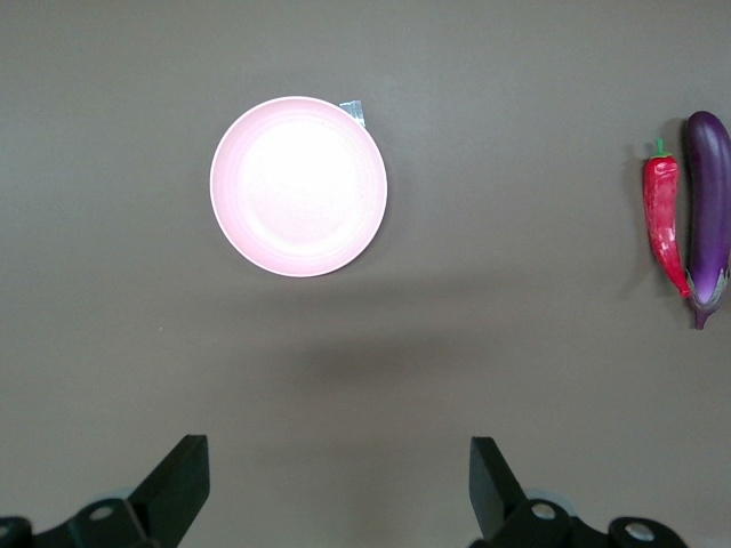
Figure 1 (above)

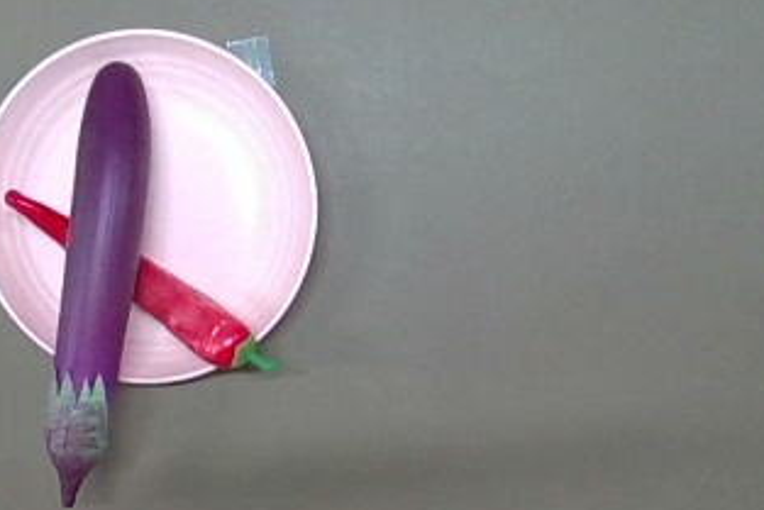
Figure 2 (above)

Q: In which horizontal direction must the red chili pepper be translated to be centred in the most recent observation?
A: right
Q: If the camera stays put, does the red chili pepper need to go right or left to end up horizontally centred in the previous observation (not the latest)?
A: left
